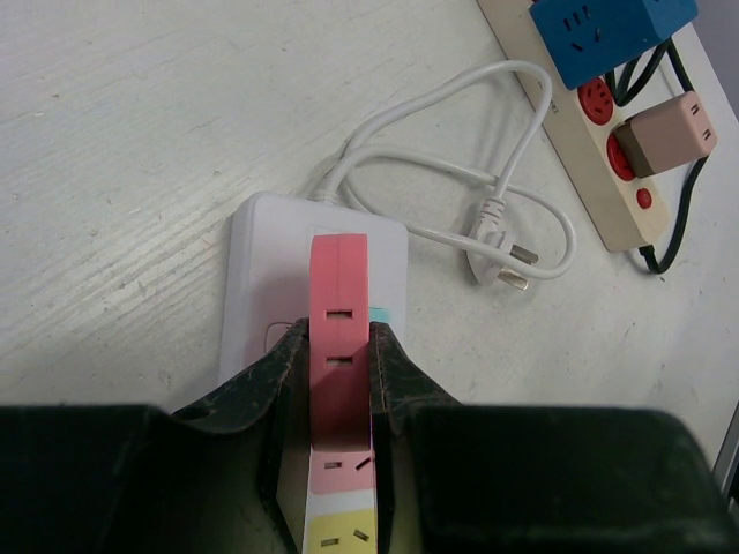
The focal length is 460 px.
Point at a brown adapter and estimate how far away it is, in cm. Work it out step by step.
Pixel: (665, 137)
Opposite edges: (653, 108), (680, 165)
Span in the image = √((680 − 653)² + (165 − 108)²) = 63 px
Actual span ≈ 4.2 cm
Distance from the camera = focal length × actual span ÷ span in the image = 460 × 4.2 ÷ 63 = 30.7 cm
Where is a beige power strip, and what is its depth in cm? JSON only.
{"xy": [627, 210], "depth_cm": 31.8}
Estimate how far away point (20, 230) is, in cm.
16.6
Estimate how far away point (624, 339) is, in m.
0.342
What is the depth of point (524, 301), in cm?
29.3
